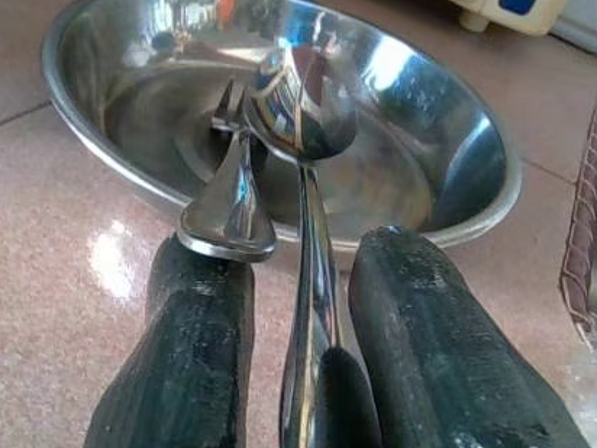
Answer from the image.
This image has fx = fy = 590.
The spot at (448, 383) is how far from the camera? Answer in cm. Looks like 6.2 centimetres.
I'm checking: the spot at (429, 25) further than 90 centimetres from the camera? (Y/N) N
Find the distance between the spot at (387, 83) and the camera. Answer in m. The spot at (387, 83) sits about 0.254 metres away.
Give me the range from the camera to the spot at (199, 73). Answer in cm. The depth is 23.3 centimetres.
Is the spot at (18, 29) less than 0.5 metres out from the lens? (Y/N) Y
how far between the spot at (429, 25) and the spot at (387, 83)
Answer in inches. Straight line: 5.9 inches.
